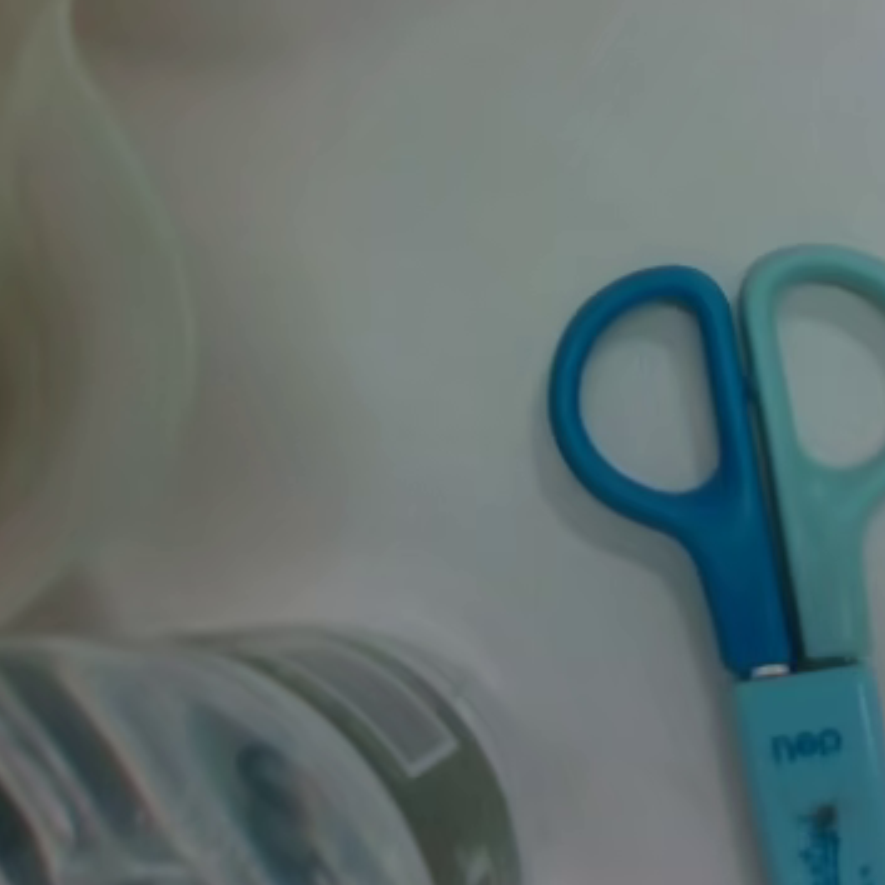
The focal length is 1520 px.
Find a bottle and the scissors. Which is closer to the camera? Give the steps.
Bottle: at (297, 760), depth ~ 12.6 cm
Scissors: at (788, 610), depth ~ 20.6 cm
Comparison: 12.6 < 20.6
Closer: bottle
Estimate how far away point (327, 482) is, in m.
0.217
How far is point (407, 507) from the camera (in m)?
0.215
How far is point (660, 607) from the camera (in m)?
0.209
